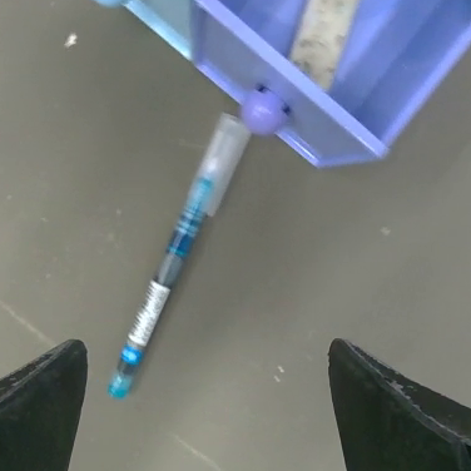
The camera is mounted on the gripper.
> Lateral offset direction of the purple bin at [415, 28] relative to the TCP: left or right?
right
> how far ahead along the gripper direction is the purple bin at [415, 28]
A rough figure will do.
0.15 m
